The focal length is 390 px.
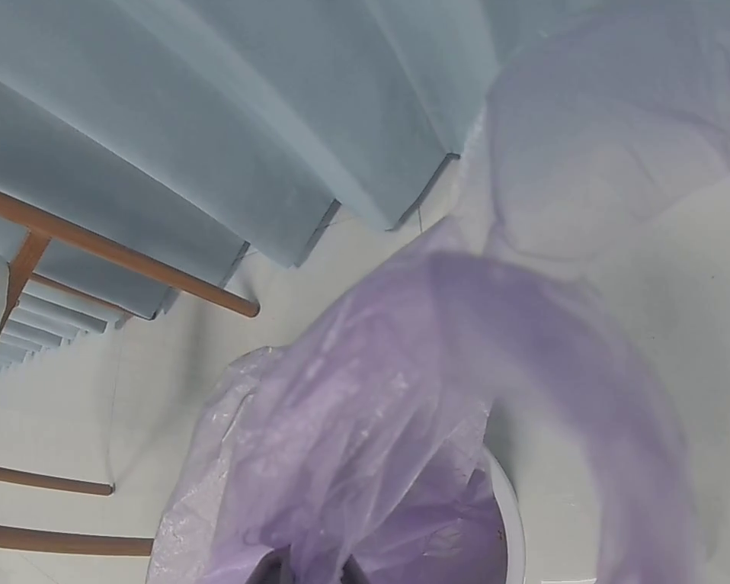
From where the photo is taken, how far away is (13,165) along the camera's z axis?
37.4 cm

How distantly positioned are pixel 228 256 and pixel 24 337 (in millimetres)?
826

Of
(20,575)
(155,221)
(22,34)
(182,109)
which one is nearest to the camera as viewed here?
(22,34)

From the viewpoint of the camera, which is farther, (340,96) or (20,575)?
(20,575)

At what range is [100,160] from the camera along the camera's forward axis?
1.497 ft

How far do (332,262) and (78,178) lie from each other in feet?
1.328

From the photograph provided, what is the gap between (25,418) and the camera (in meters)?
1.018

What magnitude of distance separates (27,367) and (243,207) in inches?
51.38

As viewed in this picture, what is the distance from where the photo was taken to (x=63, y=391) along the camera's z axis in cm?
93.5

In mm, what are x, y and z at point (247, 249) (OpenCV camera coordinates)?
(-228, -86, 750)

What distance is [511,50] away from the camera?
0.333 m

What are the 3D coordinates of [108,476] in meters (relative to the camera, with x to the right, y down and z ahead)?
(-0.584, 0.415, 0.720)

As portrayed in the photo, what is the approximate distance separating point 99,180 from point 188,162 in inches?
6.75

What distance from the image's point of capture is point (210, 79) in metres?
0.400

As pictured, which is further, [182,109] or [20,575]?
[20,575]

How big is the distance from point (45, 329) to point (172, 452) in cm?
61.5

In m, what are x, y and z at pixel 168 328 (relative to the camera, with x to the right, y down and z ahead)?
(-0.428, 0.074, 0.788)

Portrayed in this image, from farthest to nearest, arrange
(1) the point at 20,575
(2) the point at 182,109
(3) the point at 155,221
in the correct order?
(1) the point at 20,575 > (3) the point at 155,221 > (2) the point at 182,109

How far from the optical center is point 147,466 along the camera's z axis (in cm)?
67.7

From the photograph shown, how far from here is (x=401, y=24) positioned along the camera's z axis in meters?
0.363

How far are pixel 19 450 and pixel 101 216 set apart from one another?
44.79 inches

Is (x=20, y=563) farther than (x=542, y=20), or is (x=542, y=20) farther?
(x=20, y=563)

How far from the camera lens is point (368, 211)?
0.537 meters
